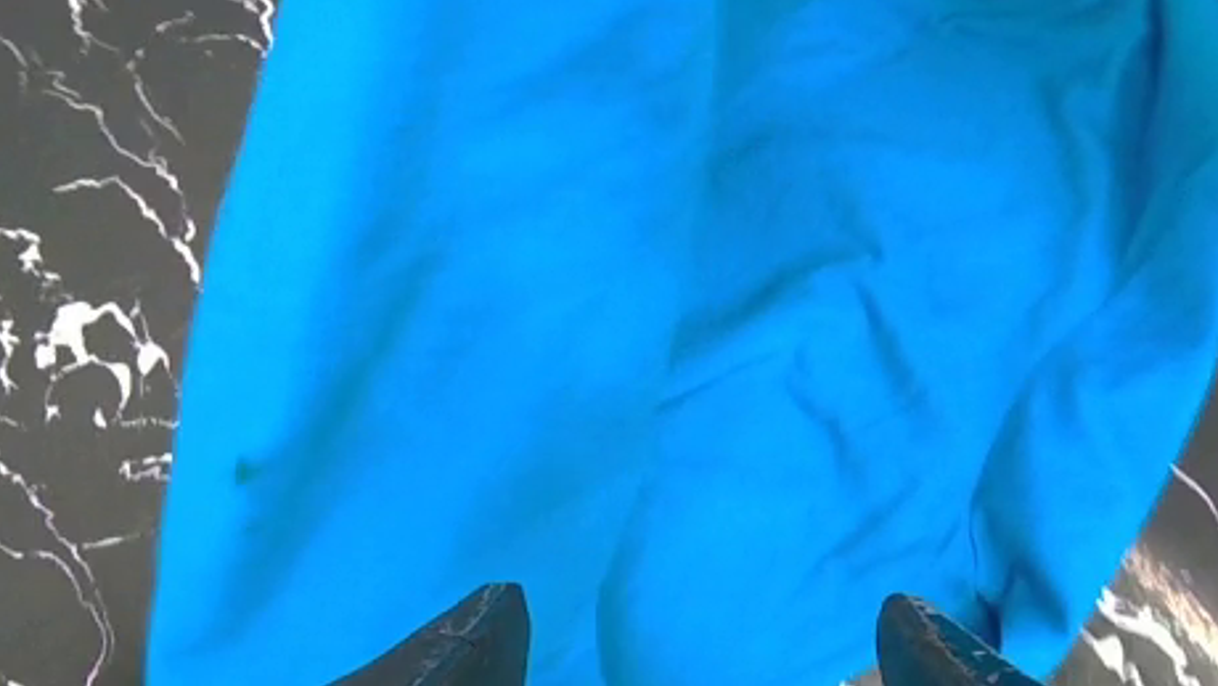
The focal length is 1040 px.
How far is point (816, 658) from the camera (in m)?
0.29
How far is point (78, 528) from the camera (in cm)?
31.2
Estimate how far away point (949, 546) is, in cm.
30.1
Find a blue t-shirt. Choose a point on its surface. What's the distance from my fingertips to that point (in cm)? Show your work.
Where the fingertips would meet: pixel (702, 629), depth ≈ 14.9 cm
Blue t-shirt: pixel (732, 245), depth ≈ 32.7 cm
Ahead = object depth - fingertip depth = 32.7 - 14.9 = 17.8 cm
Right of the fingertips ≈ 0.7 cm
Down from the fingertips ≈ -9.8 cm
Total distance = √(ahead² + right² + down²) = √(17.8² + 0.7² + (-9.8)²) = 20.3 cm
